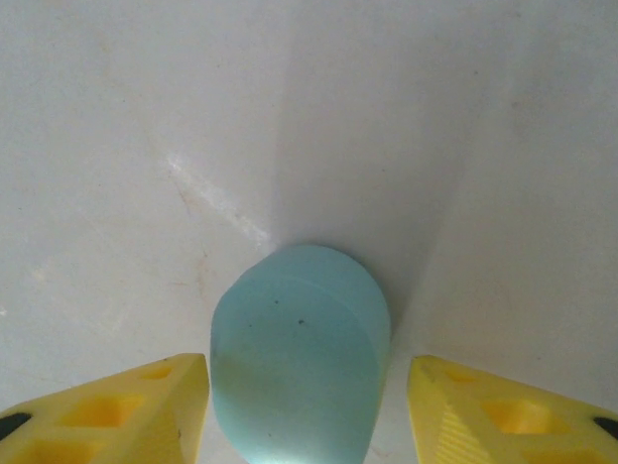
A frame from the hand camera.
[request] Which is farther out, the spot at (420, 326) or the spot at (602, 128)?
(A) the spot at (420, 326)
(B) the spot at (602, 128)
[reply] A
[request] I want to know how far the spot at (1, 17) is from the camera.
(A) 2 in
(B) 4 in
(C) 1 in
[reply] B
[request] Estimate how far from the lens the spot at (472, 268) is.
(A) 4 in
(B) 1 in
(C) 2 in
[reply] A
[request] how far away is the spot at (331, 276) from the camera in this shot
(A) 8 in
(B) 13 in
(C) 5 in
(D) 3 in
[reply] D
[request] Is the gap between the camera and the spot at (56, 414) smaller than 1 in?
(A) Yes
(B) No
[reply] B
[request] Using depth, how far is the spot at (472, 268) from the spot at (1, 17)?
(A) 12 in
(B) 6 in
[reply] B
